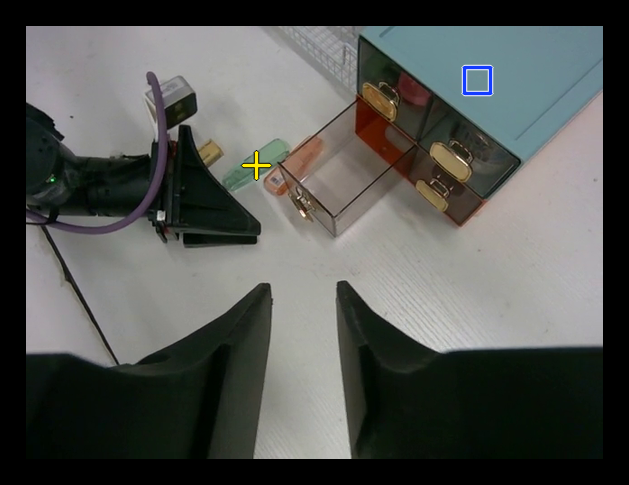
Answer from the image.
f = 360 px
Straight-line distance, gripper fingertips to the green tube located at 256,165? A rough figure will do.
Distance from the fingertips to the green tube located at 256,165: 29 cm.
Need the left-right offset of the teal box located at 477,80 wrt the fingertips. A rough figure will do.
Laterally, the teal box located at 477,80 lies away from the gripper tips by 13 cm to the right.
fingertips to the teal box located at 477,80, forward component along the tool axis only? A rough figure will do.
Moving straight along its axis, the tool tip reaches the level of the teal box located at 477,80 after 18 cm.
